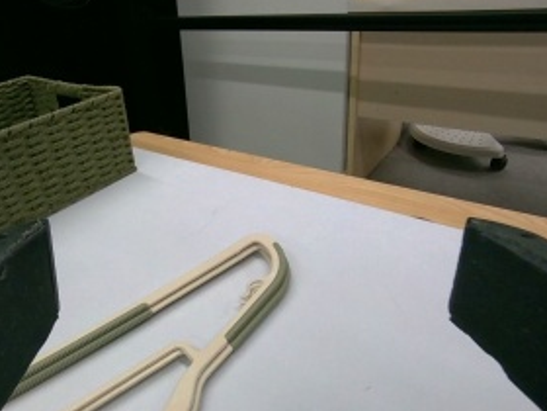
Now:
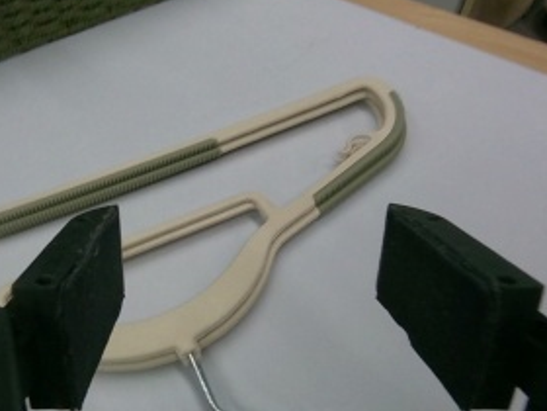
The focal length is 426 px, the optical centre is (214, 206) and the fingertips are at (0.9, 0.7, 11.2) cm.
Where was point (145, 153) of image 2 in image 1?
[91, 324]
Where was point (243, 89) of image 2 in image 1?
[165, 257]
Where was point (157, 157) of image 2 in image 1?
[101, 326]
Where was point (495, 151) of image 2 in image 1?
[356, 275]
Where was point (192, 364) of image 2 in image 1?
out of view
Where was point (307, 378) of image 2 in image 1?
out of view
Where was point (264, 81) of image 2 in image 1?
[181, 247]
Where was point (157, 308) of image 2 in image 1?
out of view
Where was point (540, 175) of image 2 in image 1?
[390, 288]
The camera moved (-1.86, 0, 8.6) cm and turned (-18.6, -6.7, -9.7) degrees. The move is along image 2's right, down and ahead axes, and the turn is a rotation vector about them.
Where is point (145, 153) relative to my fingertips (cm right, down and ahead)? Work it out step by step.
In image 1: (91, 324)
Lens distortion: small
Corrected for the turn = (91, 324) rotated by (18.6, 6.7, 9.7) degrees = (141, 165)
Shift in y = 165 - 153 = 12 px
Pixels from centre = 165 - 206 = -41 px
Depth = (focal length × move down - pixels from centre × move ahead) / shift = (426 × 0 - (-41) × 8.6) / 12 = (0 - (-352.6)) / 12 = 352.6 / 12 = 29.4 cm
Right of the camera = (x - centre x) × depth / focal length = (145 - 214) × 29.4 / 426 = -4.8 cm
Down from the camera = (y - centre y) × depth / focal length = (153 - 206) × 29.4 / 426 = -3.7 cm
Offset = (right, down, depth) - fingertips = (-4.8, -3.7, 29.4) - (0.9, 0.7, 11.2) = (-5.7, -4.4, 18.2) cm
If I closed now, would that point be between the fingertips? no
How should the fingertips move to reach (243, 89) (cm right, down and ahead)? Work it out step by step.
In image 1: (165, 257)
Lens distortion: small
Corrected for the turn = (165, 257) rotated by (18.6, 6.7, 9.7) degrees = (219, 113)
Shift in x = 219 - 243 = -24 px
Pixels from centre = 219 - 214 = 5 px
Depth = (focal length × move right - pixels from centre × move ahead) / shift = (426 × (-1.86) - 5 × 8.6) / (-24) = (-792.36 - 43) / (-24) = -835.36 / (-24) = 34.8 cm
Right of the camera = (x - centre x) × depth / focal length = (243 - 214) × 34.8 / 426 = 2.4 cm
Down from the camera = (y - centre y) × depth / focal length = (89 - 206) × 34.8 / 426 = -9.6 cm
Offset = (right, down, depth) - fingertips = (2.4, -9.6, 34.8) - (0.9, 0.7, 11.2) = (1.5, -10.3, 23.6) cm
If I closed now, would that point be between the fingertips? no
